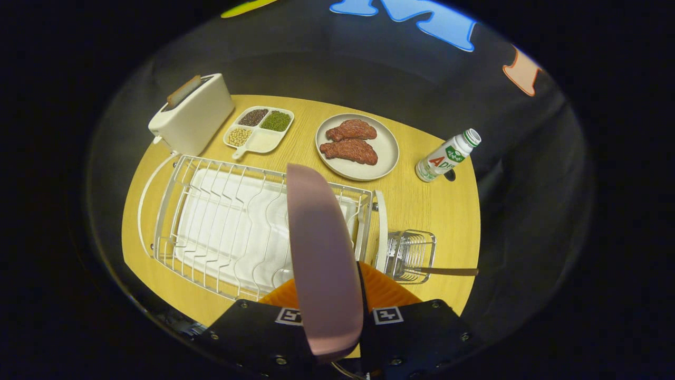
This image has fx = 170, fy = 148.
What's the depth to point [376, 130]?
From the lens, point [376, 130] is about 17.0 inches away.
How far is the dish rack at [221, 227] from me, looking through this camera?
The camera sees the dish rack at [221, 227] at a depth of 10.7 inches.
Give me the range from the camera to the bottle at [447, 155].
The distance between the lens and the bottle at [447, 155] is 11.9 inches.
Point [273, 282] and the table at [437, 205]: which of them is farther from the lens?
Of point [273, 282] and the table at [437, 205], the one sitting further away is the table at [437, 205].
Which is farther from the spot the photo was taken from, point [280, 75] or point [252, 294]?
Of point [280, 75] and point [252, 294], the one with the larger depth is point [280, 75].
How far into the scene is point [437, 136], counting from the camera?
Point [437, 136] lies at roughly 20.3 inches from the camera.
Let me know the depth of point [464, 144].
Seen from the camera, point [464, 144] lies at a depth of 10.2 inches.
